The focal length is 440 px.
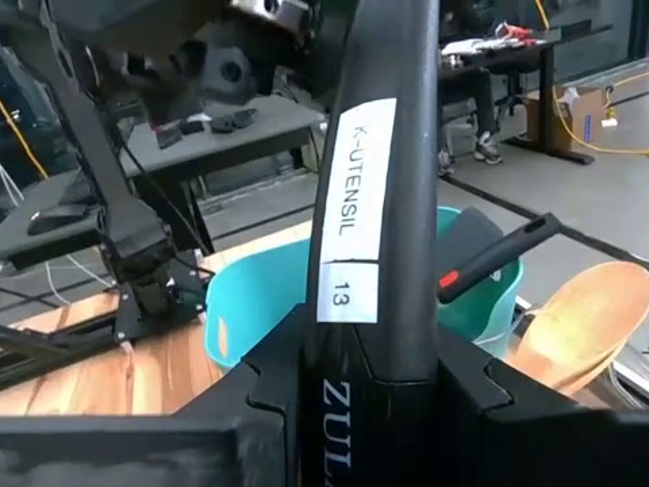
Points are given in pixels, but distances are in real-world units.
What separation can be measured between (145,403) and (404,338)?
492 millimetres

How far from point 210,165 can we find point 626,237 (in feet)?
6.531

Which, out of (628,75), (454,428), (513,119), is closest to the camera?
(454,428)

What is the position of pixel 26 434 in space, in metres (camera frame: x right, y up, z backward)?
(-0.024, -0.015, -0.034)

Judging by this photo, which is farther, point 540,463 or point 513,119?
point 513,119

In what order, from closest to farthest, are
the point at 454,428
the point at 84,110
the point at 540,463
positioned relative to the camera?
the point at 540,463, the point at 454,428, the point at 84,110

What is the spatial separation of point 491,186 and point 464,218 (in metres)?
2.593

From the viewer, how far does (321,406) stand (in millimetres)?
76

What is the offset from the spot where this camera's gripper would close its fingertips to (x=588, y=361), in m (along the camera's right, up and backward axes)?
(0.157, -0.056, -0.167)

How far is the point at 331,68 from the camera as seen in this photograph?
0.512ft

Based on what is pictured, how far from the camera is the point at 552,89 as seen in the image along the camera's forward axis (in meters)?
2.991

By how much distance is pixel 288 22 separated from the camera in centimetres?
16.2

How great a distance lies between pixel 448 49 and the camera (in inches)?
102.37

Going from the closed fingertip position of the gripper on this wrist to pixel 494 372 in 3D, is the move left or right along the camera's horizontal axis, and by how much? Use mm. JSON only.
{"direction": "right", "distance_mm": 18}

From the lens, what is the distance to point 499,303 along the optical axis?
0.353 metres

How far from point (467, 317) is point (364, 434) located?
354mm

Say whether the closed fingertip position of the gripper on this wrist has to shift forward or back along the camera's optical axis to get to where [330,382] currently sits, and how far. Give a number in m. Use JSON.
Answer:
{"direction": "back", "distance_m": 0.034}

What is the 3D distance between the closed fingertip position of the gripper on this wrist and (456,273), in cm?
29.9

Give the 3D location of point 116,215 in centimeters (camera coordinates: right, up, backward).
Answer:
(-25.4, 3.4, -52.9)

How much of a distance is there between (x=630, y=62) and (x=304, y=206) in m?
3.838

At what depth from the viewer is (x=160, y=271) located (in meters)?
0.599

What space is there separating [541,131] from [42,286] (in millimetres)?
3546

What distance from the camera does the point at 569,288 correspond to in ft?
1.052

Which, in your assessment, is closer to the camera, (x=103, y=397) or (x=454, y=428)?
(x=454, y=428)

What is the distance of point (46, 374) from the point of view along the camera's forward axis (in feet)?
1.873

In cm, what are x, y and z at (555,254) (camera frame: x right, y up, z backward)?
(107.0, -5.3, -204.6)

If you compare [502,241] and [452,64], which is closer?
[502,241]
